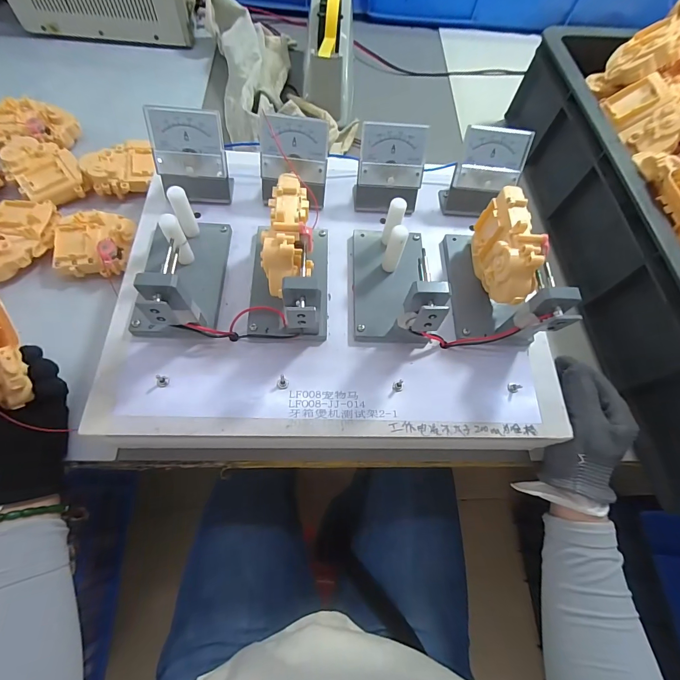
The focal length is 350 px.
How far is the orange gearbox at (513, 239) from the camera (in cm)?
31.3
